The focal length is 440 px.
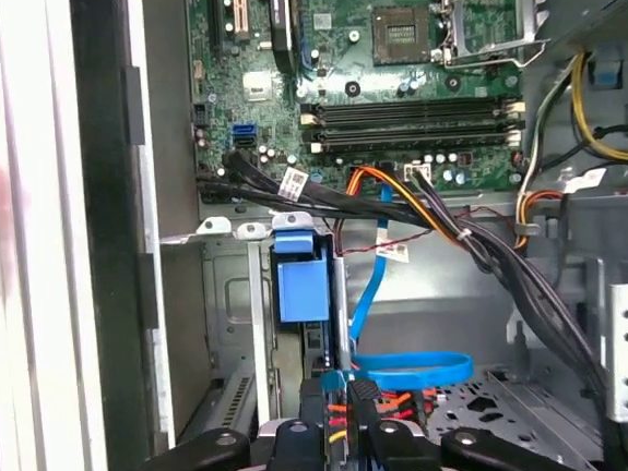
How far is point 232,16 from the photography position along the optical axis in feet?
1.030

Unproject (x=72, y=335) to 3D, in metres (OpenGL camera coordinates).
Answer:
(-0.197, -0.082, -0.349)

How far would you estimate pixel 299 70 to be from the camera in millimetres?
321

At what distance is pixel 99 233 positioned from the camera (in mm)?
171

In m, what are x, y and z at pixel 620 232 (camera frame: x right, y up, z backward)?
(0.160, 0.001, -0.226)

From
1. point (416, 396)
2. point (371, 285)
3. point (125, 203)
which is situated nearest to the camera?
point (125, 203)

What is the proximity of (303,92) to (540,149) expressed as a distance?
0.593 ft

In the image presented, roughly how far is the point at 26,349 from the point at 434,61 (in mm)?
397

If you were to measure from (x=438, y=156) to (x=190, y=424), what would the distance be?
24.3 centimetres

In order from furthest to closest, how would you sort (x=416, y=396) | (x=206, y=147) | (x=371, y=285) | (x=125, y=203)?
(x=206, y=147) > (x=371, y=285) > (x=416, y=396) > (x=125, y=203)

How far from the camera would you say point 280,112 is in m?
0.323

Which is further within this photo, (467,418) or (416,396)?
(467,418)

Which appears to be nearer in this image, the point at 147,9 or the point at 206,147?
the point at 147,9

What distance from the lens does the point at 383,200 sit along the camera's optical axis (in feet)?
0.956

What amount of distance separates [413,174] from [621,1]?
0.145m

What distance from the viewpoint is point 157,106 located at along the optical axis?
24.3 centimetres

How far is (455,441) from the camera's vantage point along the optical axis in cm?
10.7

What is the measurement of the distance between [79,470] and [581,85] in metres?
0.508

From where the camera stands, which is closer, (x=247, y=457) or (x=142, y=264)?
(x=247, y=457)

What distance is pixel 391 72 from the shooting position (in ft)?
1.055

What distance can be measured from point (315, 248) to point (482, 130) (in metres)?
0.190

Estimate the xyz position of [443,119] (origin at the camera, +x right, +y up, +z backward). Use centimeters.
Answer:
(9.5, 8.5, -31.7)

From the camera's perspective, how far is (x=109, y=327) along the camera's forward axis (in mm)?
173
